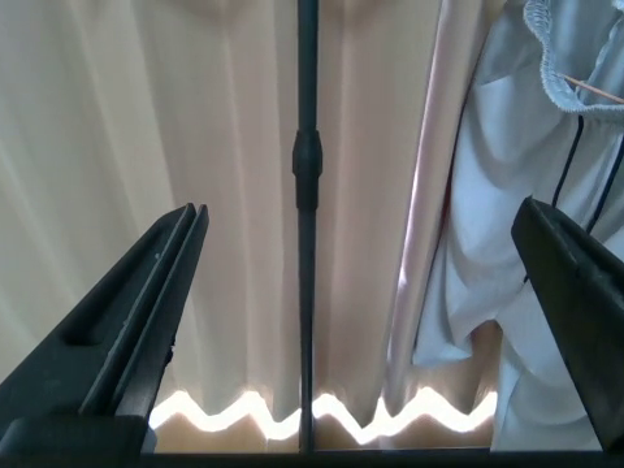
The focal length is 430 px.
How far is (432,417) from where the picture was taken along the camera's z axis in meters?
1.059

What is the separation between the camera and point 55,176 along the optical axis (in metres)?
0.710

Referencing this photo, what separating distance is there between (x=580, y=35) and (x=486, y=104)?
0.436ft

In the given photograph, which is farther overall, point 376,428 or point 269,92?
point 376,428

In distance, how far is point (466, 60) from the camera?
0.539 m

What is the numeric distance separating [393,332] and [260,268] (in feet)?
1.056

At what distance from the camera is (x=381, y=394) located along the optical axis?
1.063m

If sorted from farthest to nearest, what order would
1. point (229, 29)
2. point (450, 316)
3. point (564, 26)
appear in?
point (450, 316) → point (229, 29) → point (564, 26)

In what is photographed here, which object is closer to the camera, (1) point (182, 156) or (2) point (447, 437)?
(1) point (182, 156)

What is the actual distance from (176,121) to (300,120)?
10.01 inches

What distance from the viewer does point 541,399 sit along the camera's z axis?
0.572m

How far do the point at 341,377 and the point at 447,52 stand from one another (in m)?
0.811

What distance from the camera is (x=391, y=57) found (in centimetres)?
57.4

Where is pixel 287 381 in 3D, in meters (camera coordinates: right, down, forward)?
(-0.056, 0.353, 1.016)

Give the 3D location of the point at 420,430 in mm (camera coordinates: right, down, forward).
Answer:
(270, 489, 1035)

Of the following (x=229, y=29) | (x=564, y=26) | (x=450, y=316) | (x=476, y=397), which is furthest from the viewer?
(x=476, y=397)

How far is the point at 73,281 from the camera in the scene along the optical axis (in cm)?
86.3

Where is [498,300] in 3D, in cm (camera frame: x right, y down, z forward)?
(26.5, 9.5, 58.8)

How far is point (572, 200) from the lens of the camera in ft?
1.413

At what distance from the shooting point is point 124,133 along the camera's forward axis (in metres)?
0.669

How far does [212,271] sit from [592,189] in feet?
2.134

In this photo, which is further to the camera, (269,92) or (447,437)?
(447,437)

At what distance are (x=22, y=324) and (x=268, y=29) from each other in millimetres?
867
